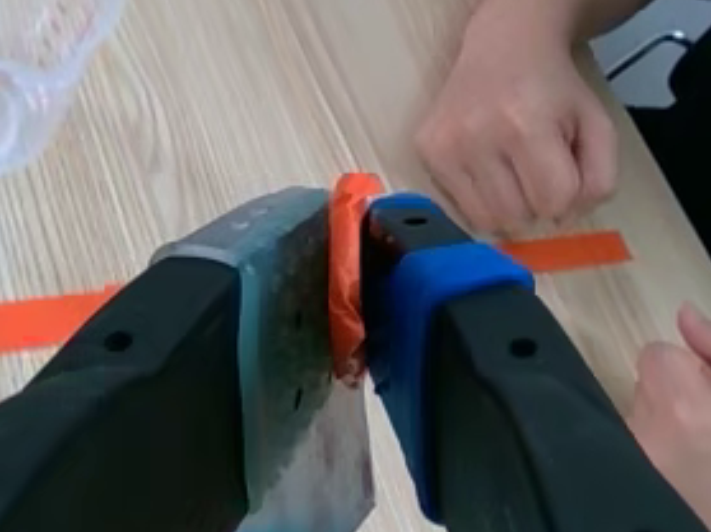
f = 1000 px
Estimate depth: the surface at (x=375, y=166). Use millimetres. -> 490
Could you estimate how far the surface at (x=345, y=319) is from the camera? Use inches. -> 4.9
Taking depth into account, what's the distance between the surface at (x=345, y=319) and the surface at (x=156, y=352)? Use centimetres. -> 4.0
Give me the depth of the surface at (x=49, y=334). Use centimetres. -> 37.6
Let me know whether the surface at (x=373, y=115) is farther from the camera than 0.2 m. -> Yes.
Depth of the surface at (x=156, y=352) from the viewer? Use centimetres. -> 8.9
